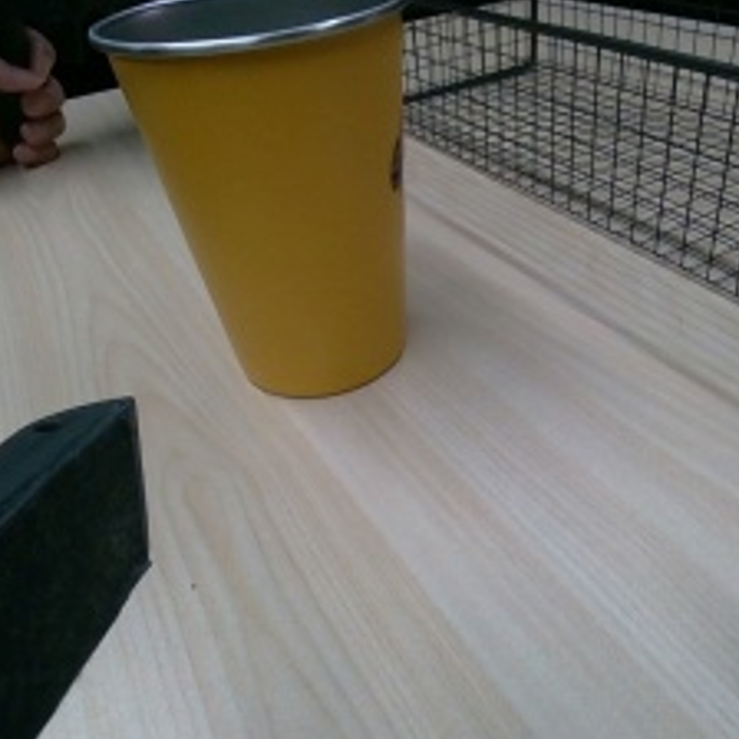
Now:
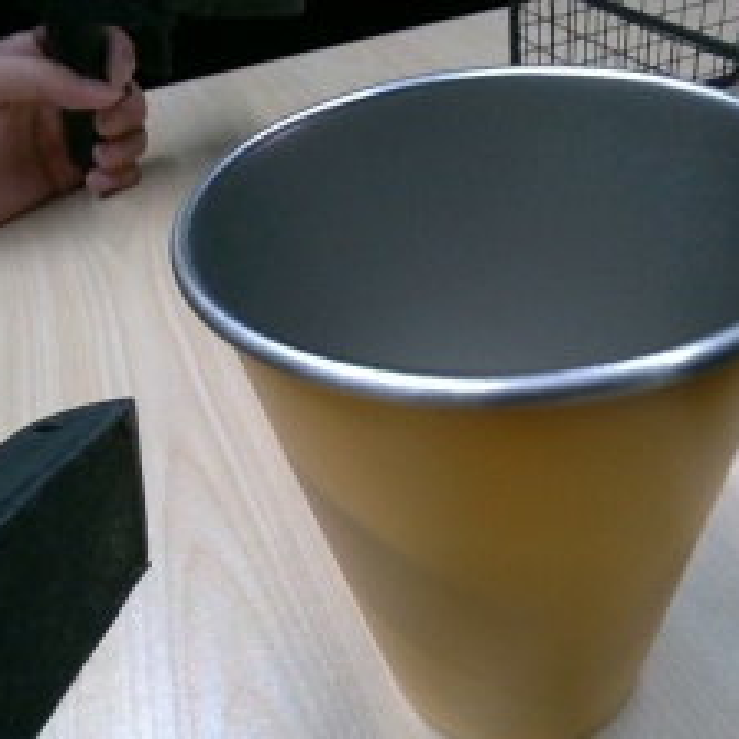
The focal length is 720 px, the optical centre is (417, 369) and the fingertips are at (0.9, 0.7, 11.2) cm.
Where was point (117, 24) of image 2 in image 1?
[38, 26]
